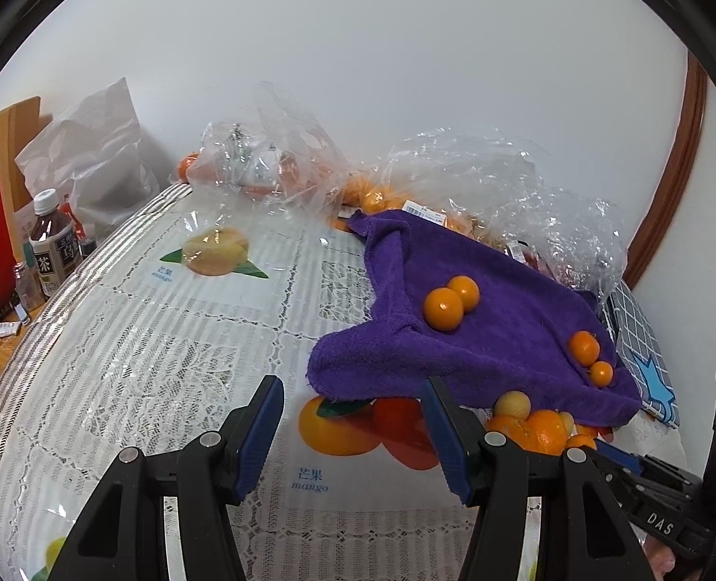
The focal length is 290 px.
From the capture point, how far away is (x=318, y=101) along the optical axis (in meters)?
0.375

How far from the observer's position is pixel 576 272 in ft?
1.284

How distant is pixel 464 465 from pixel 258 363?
4.94 inches

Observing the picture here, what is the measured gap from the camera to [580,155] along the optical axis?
41.2 centimetres

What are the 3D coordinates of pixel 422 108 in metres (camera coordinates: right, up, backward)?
(0.100, 0.283, -0.386)

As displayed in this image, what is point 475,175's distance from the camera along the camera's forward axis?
404 mm

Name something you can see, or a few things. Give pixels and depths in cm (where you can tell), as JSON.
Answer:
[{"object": "towel", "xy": [477, 329], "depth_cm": 24.9}, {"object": "bottle", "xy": [54, 248]}, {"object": "white bag", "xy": [95, 157]}]

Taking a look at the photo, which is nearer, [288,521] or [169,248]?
[288,521]

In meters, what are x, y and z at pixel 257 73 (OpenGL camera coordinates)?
(-0.151, 0.335, -0.339)

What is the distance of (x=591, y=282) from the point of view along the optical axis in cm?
38.1

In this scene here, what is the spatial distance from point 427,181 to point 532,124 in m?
0.250

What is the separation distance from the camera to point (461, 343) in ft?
0.741

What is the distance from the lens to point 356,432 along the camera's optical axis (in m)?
0.142

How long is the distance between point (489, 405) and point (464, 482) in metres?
0.137

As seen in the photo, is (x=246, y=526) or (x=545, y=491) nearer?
(x=545, y=491)

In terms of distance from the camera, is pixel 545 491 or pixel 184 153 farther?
pixel 184 153

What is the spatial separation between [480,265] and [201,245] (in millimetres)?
307

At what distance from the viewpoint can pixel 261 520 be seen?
0.092 metres
